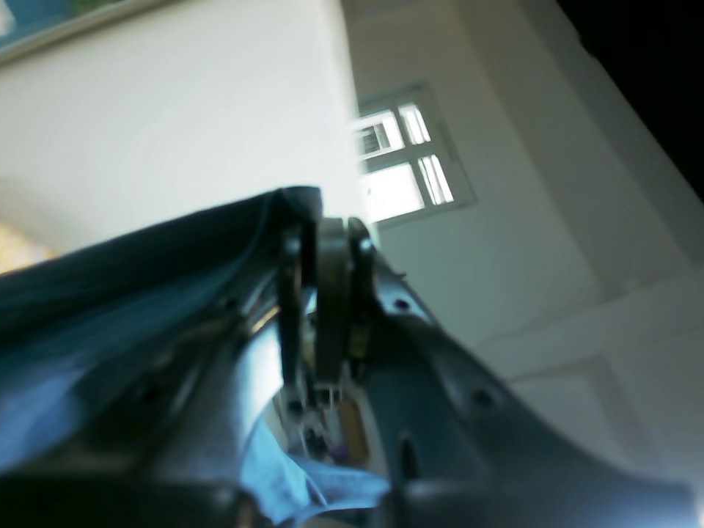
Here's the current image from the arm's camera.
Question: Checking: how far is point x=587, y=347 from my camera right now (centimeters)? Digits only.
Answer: 236.9

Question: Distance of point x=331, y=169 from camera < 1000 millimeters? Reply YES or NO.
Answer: YES

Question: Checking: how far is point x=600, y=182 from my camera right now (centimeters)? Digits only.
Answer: 273.6

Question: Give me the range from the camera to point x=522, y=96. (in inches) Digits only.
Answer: 121.1

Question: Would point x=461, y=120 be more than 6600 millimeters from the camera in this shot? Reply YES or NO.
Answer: NO

